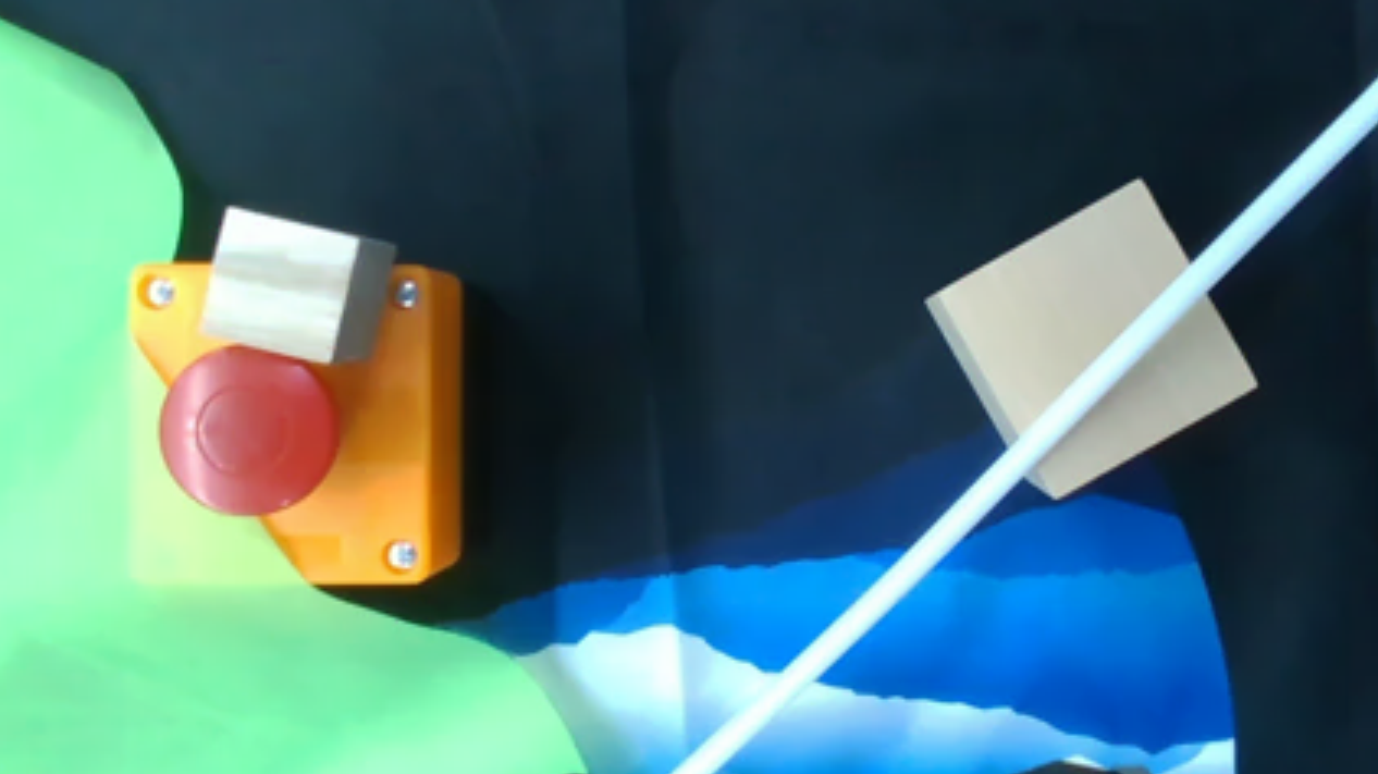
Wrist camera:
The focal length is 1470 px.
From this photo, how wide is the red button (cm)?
3.8 centimetres
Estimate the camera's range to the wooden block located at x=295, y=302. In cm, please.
32.9 centimetres
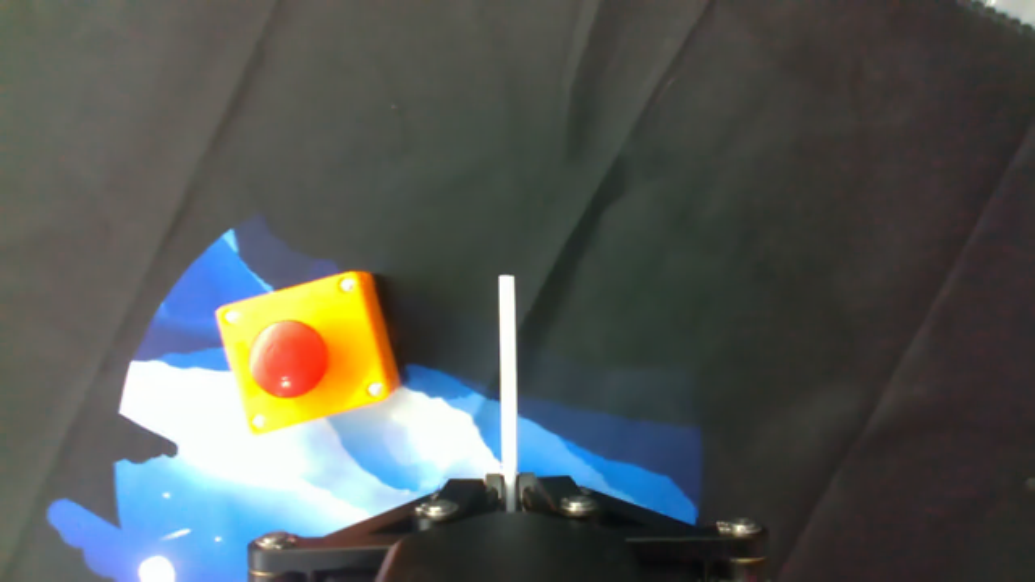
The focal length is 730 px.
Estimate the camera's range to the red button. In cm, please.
36.7 centimetres
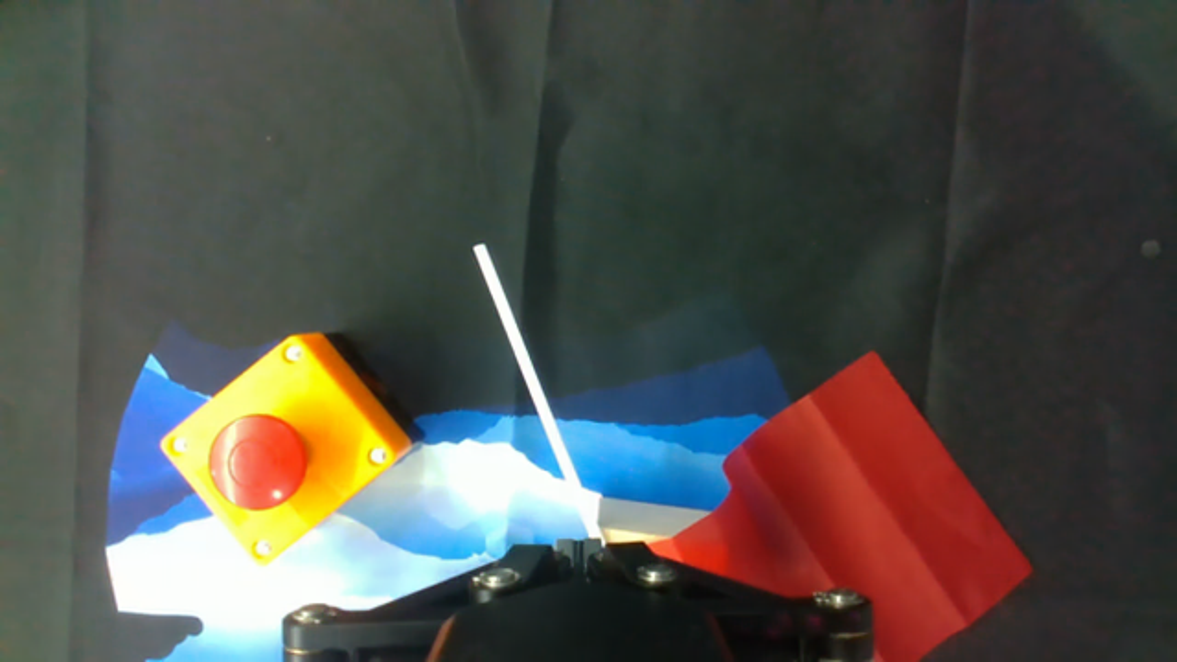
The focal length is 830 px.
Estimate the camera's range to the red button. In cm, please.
34.1 centimetres
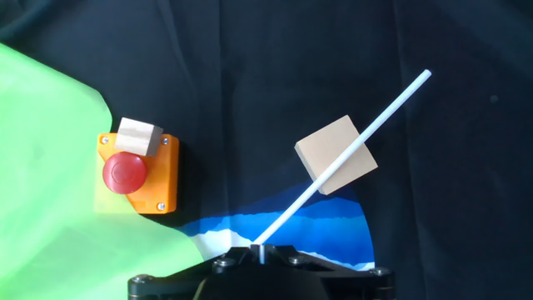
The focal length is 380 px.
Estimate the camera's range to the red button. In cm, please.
34.5 centimetres
